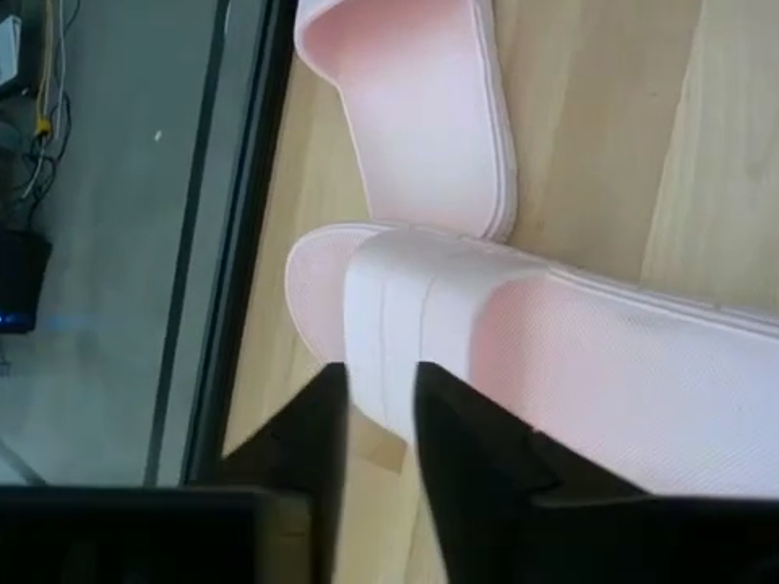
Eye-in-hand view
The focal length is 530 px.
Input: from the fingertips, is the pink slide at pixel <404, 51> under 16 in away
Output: Yes
